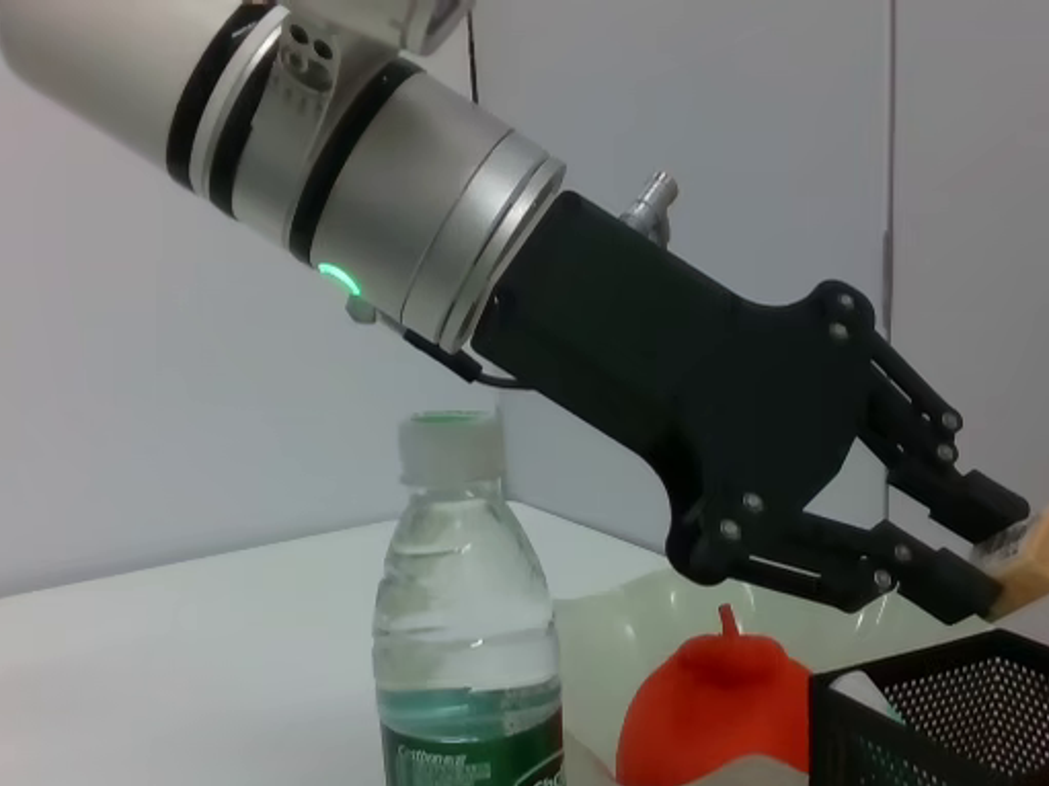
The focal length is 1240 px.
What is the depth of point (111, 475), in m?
0.852
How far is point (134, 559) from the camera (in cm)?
86.9
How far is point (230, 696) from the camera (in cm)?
63.8
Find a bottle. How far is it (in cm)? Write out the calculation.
Location: (469, 686)
Edges: (377, 695), (560, 686)
Apparent size = √((560 - 377)² + (695 - 686)²) = 183 px
True size ≈ 5.7 cm
Depth = focal length · true size / apparent size = 1240 · 5.7 / 183 = 38.6 cm
